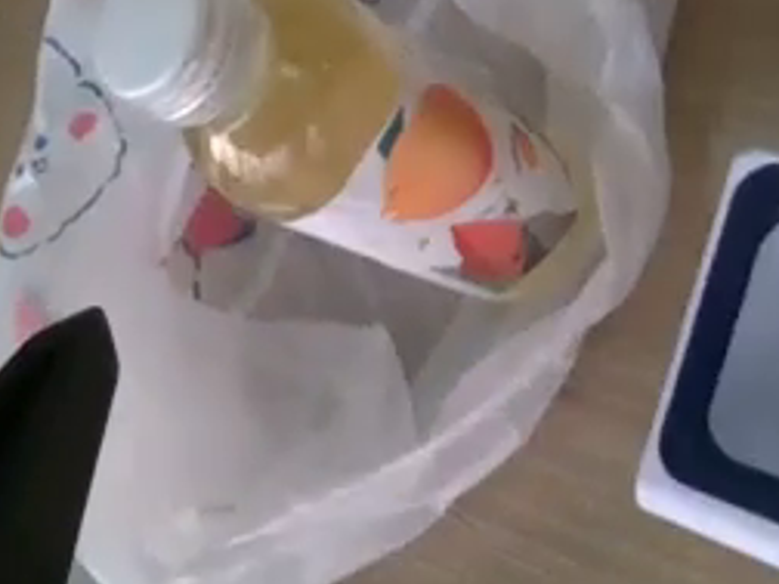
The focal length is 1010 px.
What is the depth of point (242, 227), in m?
0.44
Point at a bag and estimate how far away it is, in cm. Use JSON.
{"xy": [329, 393], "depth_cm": 40.3}
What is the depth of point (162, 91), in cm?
23.3
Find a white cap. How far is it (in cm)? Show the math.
Position in the image: (177, 32)
Edge pixels: (103, 1), (258, 78)
Size in the image = √((258 − 103)² + (78 − 1)²) = 173 px
Actual size ≈ 4.1 cm
Distance from the camera = focal length × actual size / size in the image = 1010 × 4.1 / 173 = 23.9 cm
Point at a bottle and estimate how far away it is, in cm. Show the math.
Position in the image: (357, 143)
Edge pixels: (289, 223), (403, 39)
Size in the image = √((403 − 289)² + (223 − 39)²) = 216 px
Actual size ≈ 5.7 cm
Distance from the camera = focal length × actual size / size in the image = 1010 × 5.7 / 216 = 26.7 cm
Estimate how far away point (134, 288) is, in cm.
39.0
